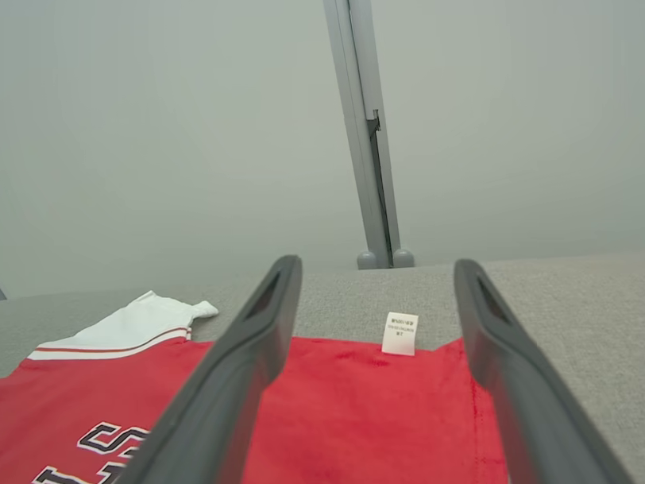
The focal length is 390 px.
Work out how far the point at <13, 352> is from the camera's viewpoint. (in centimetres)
43.5
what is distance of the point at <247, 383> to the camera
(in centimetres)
7.3
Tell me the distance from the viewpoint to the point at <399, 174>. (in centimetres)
64.5
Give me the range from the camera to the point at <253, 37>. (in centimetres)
61.1
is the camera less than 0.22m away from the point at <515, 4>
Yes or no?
No
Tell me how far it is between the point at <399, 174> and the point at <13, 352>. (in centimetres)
54.3
